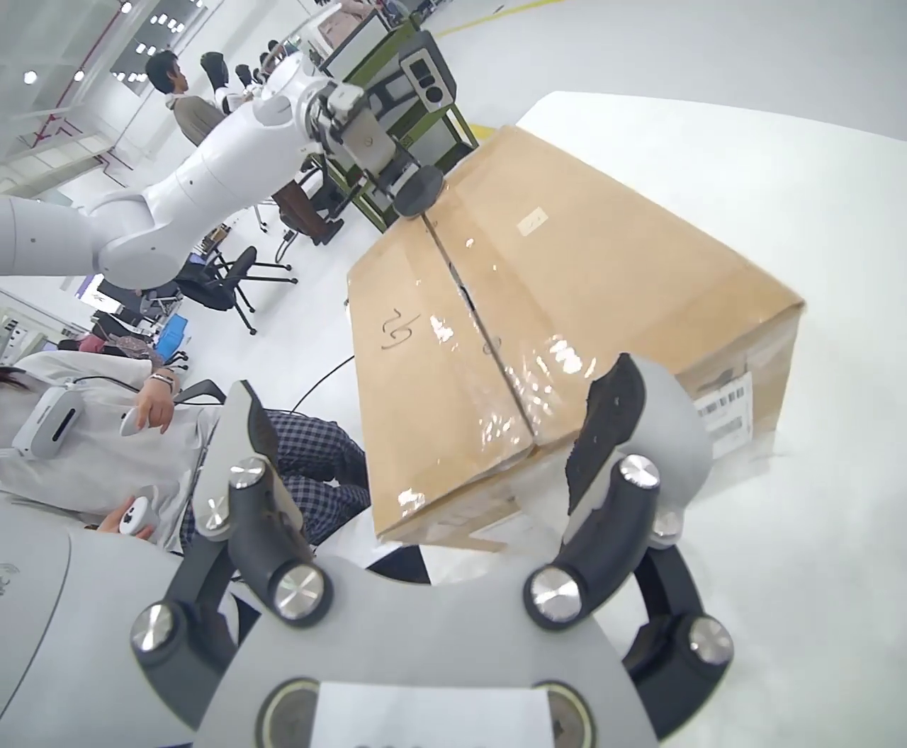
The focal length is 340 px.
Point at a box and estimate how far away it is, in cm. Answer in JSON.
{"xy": [546, 268], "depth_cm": 21.5}
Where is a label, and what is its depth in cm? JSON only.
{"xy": [388, 715], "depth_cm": 4.4}
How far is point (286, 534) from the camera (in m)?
0.070
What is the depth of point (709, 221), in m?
0.317
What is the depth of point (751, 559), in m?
0.201
